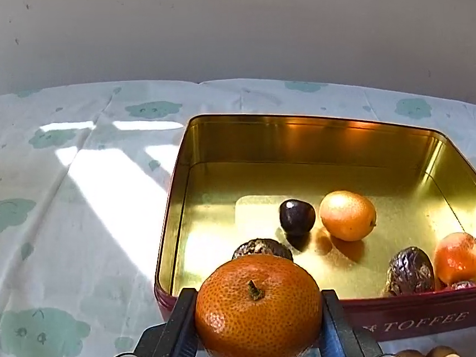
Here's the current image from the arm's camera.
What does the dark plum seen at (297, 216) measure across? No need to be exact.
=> approx. 1 in
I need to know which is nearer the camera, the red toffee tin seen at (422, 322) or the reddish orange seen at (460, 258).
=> the red toffee tin
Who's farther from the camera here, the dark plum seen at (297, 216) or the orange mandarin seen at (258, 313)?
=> the dark plum
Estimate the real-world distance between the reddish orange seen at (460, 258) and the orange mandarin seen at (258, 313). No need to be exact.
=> approx. 7 in
